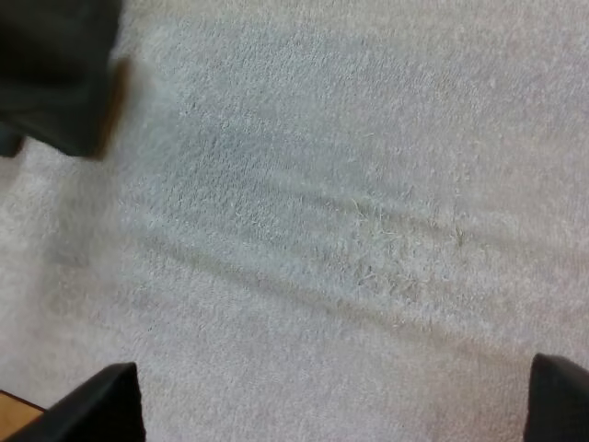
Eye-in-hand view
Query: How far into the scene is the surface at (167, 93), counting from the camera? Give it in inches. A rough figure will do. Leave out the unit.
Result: 20
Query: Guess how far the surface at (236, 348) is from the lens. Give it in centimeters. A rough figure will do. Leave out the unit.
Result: 42
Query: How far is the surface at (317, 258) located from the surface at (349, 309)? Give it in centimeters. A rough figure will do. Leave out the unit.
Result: 5
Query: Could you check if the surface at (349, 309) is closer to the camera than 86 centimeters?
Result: Yes.
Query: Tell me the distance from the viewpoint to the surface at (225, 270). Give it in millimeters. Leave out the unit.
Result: 439
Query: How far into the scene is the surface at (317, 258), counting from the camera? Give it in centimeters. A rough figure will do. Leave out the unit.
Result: 42
